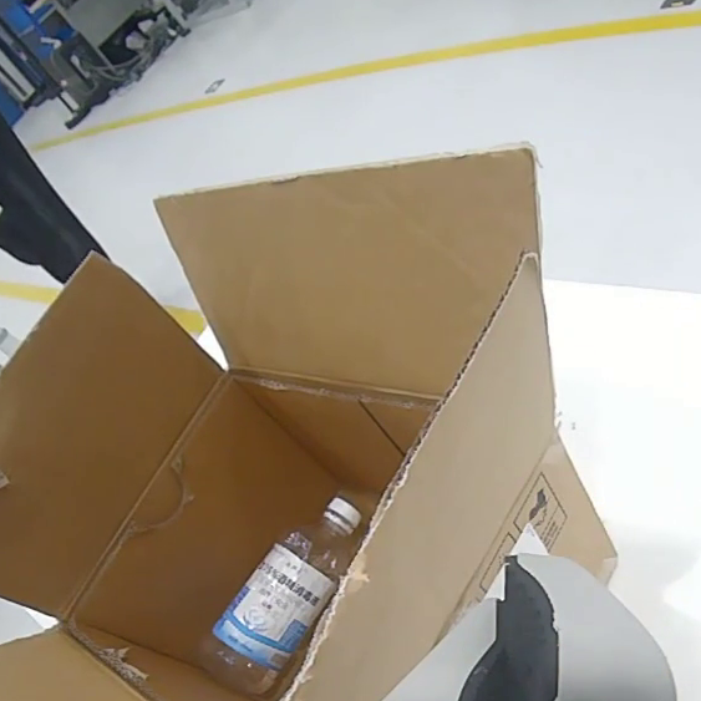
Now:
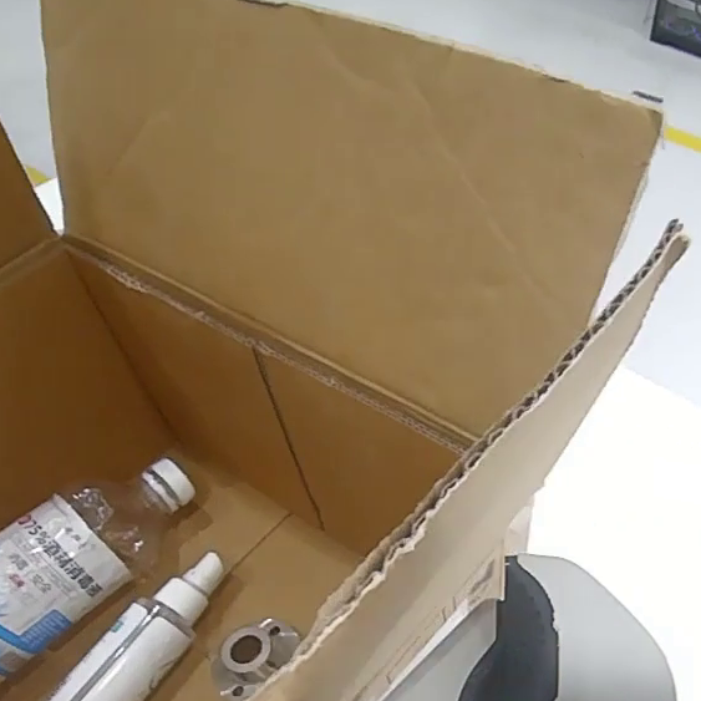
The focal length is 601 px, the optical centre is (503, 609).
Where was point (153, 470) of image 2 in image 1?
[330, 508]
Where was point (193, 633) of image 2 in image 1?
hidden
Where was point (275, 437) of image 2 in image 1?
[397, 458]
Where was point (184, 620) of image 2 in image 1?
hidden
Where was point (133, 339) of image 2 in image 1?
[292, 422]
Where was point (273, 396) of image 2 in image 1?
[383, 429]
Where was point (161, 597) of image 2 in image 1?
hidden
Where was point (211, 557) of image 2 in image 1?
hidden
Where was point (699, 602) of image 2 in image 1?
out of view
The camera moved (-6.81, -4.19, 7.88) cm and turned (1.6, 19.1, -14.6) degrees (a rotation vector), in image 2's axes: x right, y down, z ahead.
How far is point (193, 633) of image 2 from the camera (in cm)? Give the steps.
In image 1: hidden, so can't triangulate
Depth by eye ≈ 37.5 cm
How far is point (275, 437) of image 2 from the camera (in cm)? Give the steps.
In image 1: (397, 458)
Lens distortion: small
Corrected for the turn = (397, 458) rotated by (-1.6, -19.1, 14.6) degrees = (220, 408)
Disparity in x = 220 − 275 = -55 px
Pixels from centre = 220 − 503 = -283 px
Depth = (focal length × move right − pixels from centre × move ahead) / disparity = (601 × (-6.81) − (-283) × 7.88) / (-55) = (-4092.81 − (-2230.04)) / (-55) = -1862.77 / (-55) = 33.9 cm
